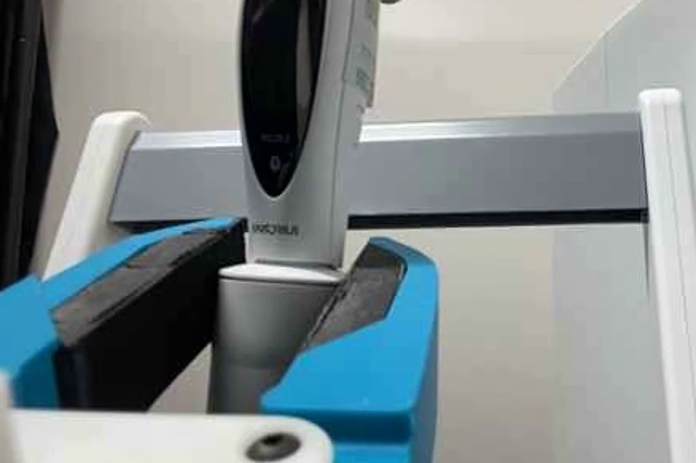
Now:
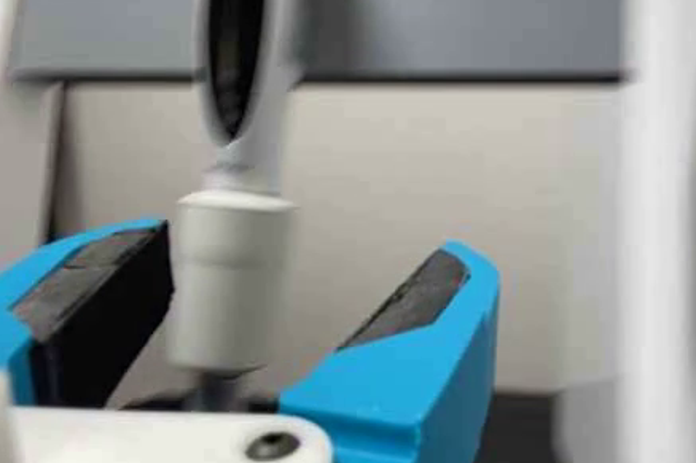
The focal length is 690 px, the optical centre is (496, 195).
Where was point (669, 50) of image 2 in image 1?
[677, 190]
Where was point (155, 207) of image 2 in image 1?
hidden
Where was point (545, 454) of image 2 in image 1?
out of view
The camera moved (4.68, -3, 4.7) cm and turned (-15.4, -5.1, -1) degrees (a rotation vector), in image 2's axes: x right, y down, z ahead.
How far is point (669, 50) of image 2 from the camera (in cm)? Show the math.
Same point in image 1: (677, 190)
Lens distortion: small
With the camera's turn undone = (677, 190) rotated by (15.4, 5.1, 1) degrees = (755, 1)
Shift in x = 755 - 669 = 86 px
Pixels from centre = 755 - 496 = 259 px
Depth = (focal length · move right - pixels from centre · move ahead) / shift = (690 · 4.68 - 259 · 4.7) / 86 = (3229.2 - 1217.3) / 86 = 2011.9 / 86 = 23.4 cm
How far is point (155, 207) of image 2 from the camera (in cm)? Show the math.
Same point in image 1: hidden, so can't triangulate
Estimated depth ≈ 101.6 cm
